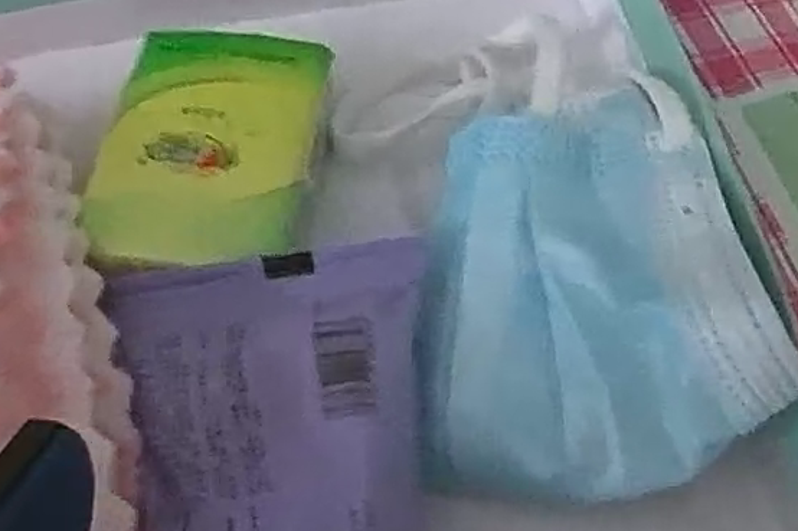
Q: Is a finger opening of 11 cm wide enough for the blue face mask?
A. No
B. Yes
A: B.
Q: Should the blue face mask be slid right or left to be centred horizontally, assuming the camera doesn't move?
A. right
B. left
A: B.
